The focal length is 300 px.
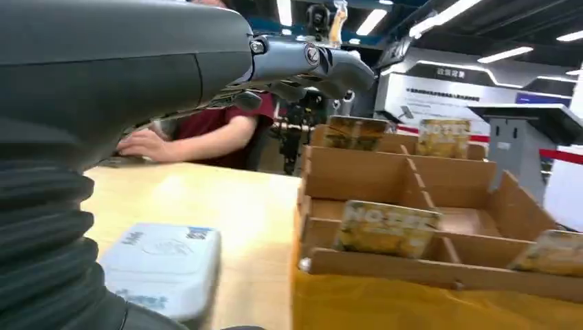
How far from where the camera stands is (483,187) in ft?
0.911

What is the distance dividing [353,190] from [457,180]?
99mm

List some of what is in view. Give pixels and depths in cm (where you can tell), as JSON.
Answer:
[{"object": "organiser", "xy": [412, 276]}, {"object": "card", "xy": [385, 226], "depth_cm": 16.3}, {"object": "sensor", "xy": [165, 265]}]

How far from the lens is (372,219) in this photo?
6.33 inches

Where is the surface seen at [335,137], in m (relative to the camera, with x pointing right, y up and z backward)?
(0.035, 0.027, -0.266)

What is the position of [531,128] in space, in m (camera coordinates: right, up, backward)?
(0.888, 0.146, -1.102)

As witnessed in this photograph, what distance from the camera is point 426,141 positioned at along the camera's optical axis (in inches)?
11.45

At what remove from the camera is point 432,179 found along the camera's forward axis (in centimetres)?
27.7

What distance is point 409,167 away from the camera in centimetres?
26.3

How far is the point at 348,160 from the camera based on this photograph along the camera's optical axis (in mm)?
270

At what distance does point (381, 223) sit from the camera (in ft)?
0.531

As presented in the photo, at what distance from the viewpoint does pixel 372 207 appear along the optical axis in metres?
0.157

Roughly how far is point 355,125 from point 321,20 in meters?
1.868
